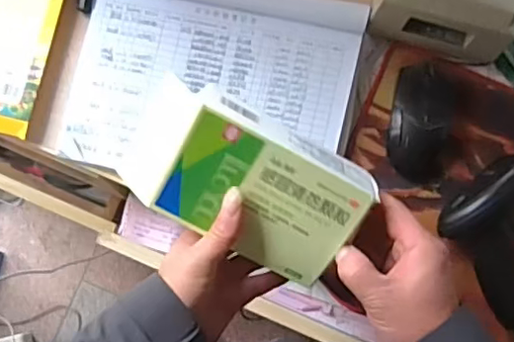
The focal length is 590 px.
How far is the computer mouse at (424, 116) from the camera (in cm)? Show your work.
Endpoints: (431, 64), (410, 183)
True span: about 12.3 cm
Apparent span = sqrt((431 - 410)^2 + (183 - 64)^2) = 121 px
Distance from the camera = focal length * true span / apparent span = 590 * 12.3 / 121 = 60.0 cm
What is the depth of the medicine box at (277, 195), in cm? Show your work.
Endpoints: (179, 139), (355, 232)
True span: about 14.8 cm
Apparent span = sqrt((355 - 179)^2 + (232 - 139)^2) = 199 px
Distance from the camera = focal length * true span / apparent span = 590 * 14.8 / 199 = 43.9 cm
